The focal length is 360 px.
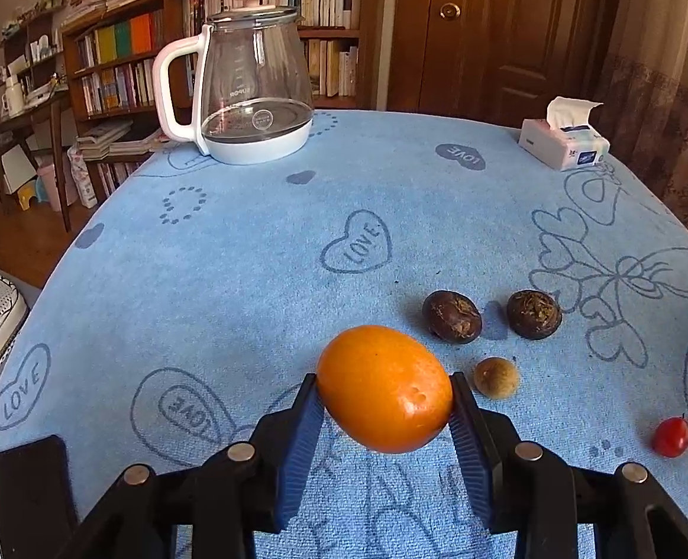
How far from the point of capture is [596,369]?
20.9cm

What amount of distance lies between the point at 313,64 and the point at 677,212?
1296 millimetres

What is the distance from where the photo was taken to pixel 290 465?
78mm

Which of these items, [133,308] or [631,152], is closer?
[133,308]

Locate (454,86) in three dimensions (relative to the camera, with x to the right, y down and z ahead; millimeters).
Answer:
(404, -748, 1209)

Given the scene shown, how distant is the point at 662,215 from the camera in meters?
0.361

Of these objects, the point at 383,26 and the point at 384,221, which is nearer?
the point at 384,221

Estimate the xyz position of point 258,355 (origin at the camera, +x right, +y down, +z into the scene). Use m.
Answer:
(-0.055, 0.048, 0.225)

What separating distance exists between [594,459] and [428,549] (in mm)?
117

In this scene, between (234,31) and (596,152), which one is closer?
(234,31)

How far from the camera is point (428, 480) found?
0.544ft

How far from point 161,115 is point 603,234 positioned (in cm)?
52.9

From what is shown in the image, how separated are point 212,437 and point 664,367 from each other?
13.02 inches

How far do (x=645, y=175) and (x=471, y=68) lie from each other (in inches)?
29.22

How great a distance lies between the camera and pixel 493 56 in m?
1.087

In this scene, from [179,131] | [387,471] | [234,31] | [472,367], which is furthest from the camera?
[179,131]

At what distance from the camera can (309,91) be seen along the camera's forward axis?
427mm

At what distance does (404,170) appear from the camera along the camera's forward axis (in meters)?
0.398

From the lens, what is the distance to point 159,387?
203mm

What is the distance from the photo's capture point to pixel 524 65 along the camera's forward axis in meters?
1.067

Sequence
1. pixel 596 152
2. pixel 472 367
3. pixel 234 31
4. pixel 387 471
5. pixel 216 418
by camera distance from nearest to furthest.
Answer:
pixel 387 471 → pixel 216 418 → pixel 472 367 → pixel 234 31 → pixel 596 152

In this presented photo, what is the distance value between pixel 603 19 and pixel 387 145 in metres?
1.219

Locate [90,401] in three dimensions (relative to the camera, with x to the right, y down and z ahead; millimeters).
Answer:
(-168, 77, 186)
